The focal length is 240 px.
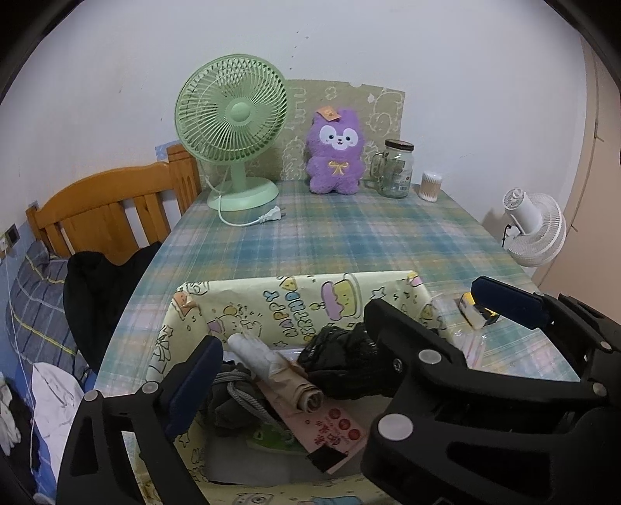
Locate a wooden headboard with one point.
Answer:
(109,209)

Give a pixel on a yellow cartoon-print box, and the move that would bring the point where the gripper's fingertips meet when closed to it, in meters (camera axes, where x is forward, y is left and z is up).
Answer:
(272, 307), offset (0.053, 0.031, 0.007)

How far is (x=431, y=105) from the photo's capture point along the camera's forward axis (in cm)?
49.0

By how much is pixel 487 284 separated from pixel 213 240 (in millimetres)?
399

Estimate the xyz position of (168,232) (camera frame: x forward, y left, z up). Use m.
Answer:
(0.649, 0.457, 0.126)

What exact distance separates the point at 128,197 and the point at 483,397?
823 mm

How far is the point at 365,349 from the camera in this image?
0.137m

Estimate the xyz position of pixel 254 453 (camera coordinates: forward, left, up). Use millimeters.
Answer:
(149, 48, -148)

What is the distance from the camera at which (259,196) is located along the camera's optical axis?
501 millimetres

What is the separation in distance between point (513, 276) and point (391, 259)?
10.18 inches

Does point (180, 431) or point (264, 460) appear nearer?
point (180, 431)

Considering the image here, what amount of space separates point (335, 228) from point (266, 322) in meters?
0.275

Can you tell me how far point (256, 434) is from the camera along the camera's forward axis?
0.141m

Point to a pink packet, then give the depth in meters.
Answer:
(334, 431), 0.139 meters

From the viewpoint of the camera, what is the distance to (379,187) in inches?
22.19

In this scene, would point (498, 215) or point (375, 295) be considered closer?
point (375, 295)

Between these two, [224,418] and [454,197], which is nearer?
[224,418]

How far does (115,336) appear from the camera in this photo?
0.226m

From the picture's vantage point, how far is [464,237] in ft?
1.396

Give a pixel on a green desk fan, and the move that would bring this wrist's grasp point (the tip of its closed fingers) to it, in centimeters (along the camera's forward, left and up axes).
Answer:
[233,128], offset (20.6, 13.5, 27.8)

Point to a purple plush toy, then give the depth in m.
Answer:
(336, 153), 0.494 m

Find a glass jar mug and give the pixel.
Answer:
(392, 169)

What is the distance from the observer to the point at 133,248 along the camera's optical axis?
667 mm
